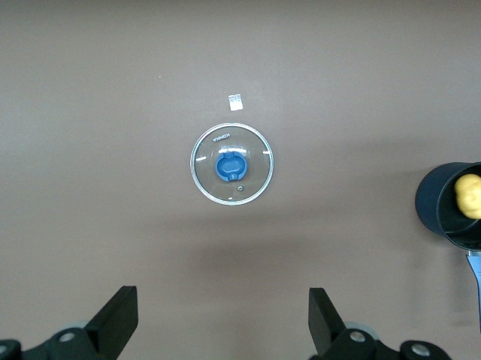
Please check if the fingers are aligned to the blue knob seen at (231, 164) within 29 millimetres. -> No
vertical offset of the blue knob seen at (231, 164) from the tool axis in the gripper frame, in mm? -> 63 millimetres up
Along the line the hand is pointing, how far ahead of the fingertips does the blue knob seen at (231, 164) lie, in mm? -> About 416 millimetres
